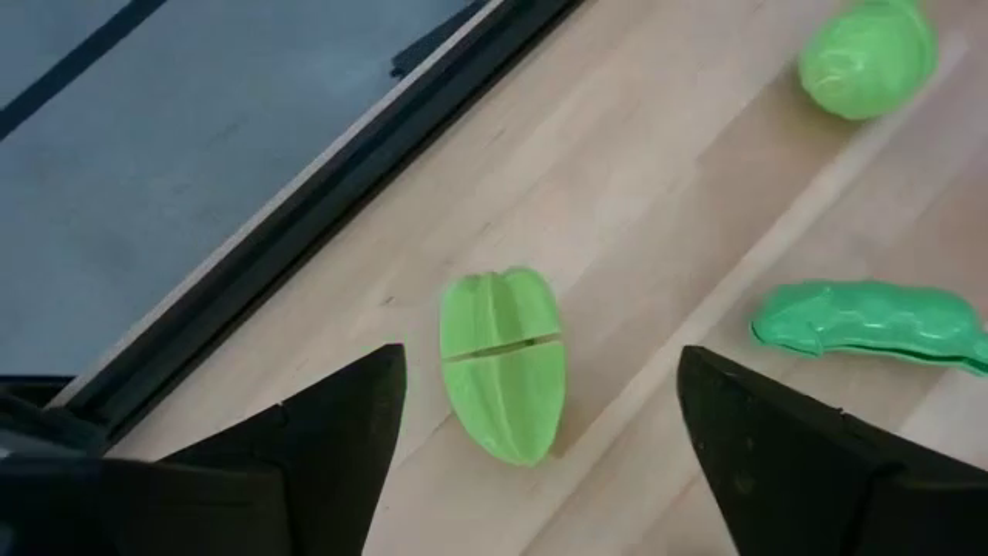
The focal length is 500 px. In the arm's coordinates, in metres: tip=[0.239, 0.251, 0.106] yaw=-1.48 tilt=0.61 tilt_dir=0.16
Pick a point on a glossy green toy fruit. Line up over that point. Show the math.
Glossy green toy fruit: pixel (499, 322)
Where the gripper would land: (537, 390)
Offset right in the image ≈ -0.013 m
Offset up in the image ≈ 0.024 m
Image right, in the arm's axes = (cos(yaw), sin(yaw)) = (cos(-1.48), sin(-1.48)) = (0.091, -0.996)
Image up, in the arm's axes = (-sin(yaw), cos(yaw)) = (0.996, 0.091)
Move = offset right × image right + offset up × image up = -0.013 × (0.091, -0.996) + 0.024 × (0.996, 0.091) = (0.023, 0.015) m
Target = tip + move = (0.239, 0.251) + (0.023, 0.015) = (0.262, 0.266) m
Length of the move = √(0.023² + 0.015²) = 0.027 m
Lined up to begin with (within 0.02 m)? 0.027 ≥ 0.02, so no
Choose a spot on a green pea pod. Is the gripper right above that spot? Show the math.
Green pea pod: pixel (866, 317)
Where the gripper would land: (537, 390)
Offset right in the image ≈ 0.129 m
Offset up in the image ≈ 0.027 m
Image right, in the arm's axes = (cos(yaw), sin(yaw)) = (cos(-1.48), sin(-1.48)) = (0.091, -0.996)
Image up, in the arm's axes = (-sin(yaw), cos(yaw)) = (0.996, 0.091)
Move = offset right × image right + offset up × image up = 0.129 × (0.091, -0.996) + 0.027 × (0.996, 0.091) = (0.039, -0.126) m
Target = tip + move = (0.239, 0.251) + (0.039, -0.126) = (0.278, 0.125) m
Length of the move = √(0.039² + (-0.126)²) = 0.132 m
Lined up (within 0.02 m)? 0.132 ≥ 0.02, so no
